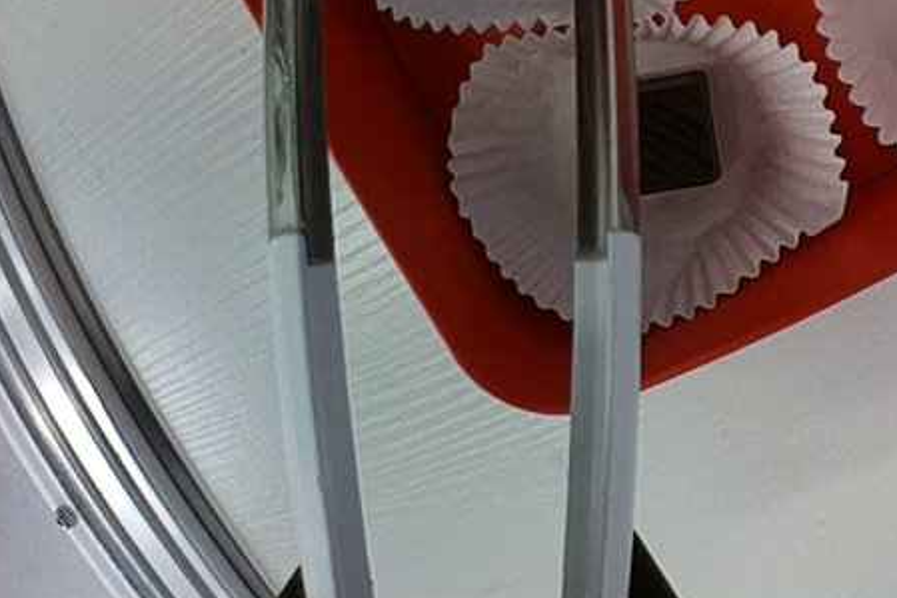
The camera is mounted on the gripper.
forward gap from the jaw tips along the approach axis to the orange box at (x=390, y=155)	7 cm
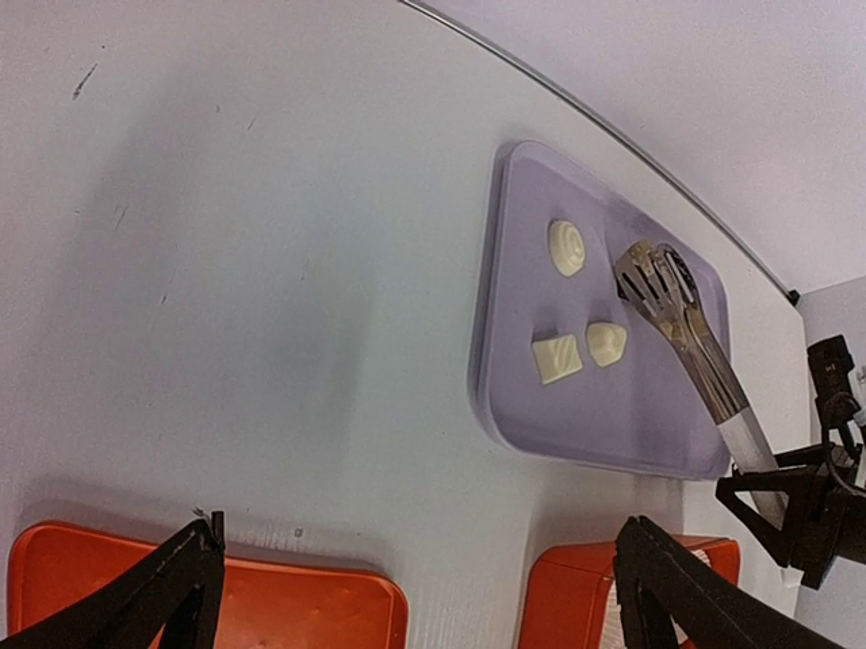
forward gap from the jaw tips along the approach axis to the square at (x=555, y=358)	17 cm
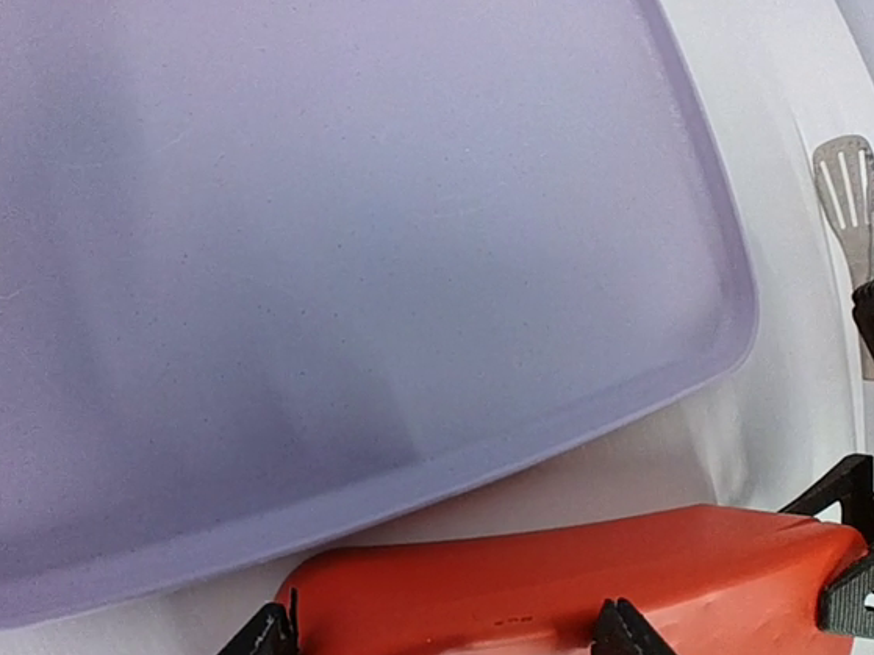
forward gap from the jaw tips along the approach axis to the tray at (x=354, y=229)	6 cm
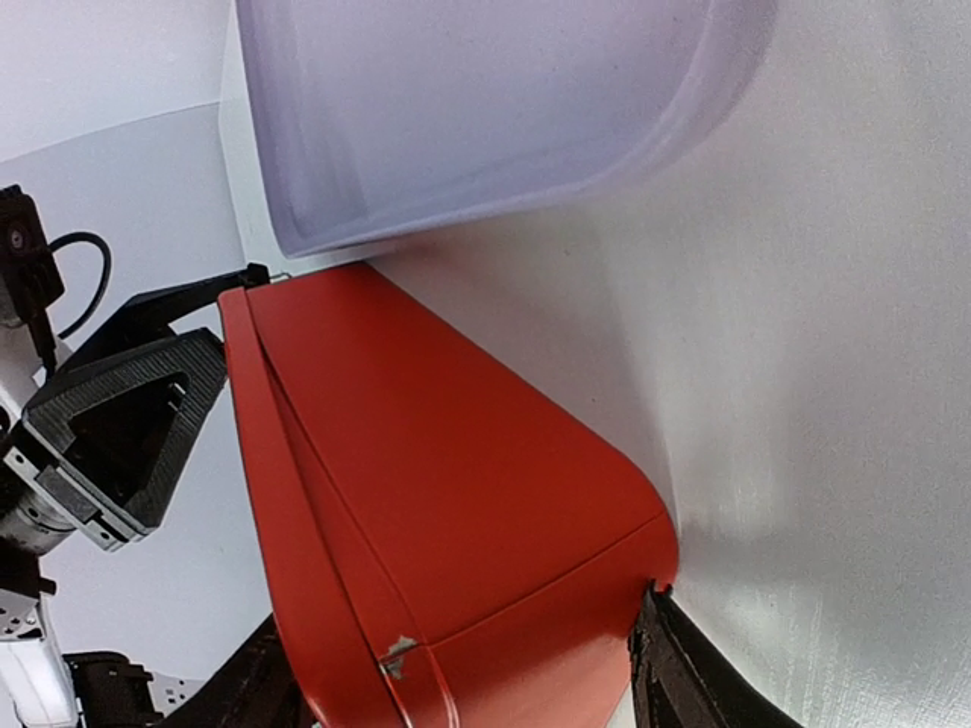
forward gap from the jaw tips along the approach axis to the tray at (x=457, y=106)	7 cm
